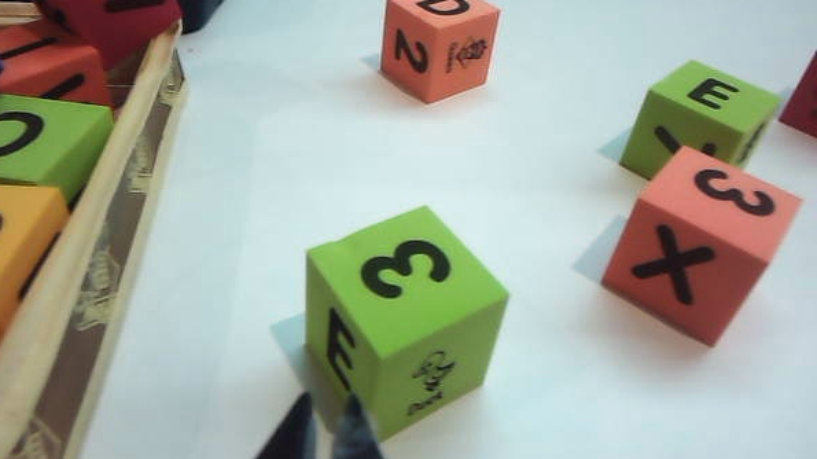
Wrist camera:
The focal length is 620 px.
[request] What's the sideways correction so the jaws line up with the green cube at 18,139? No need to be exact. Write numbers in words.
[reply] left: fourteen centimetres
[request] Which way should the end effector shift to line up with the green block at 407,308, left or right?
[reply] right
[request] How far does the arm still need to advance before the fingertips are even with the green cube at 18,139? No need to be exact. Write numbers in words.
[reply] fifteen centimetres
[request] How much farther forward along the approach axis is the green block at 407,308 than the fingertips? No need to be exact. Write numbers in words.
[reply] nine centimetres
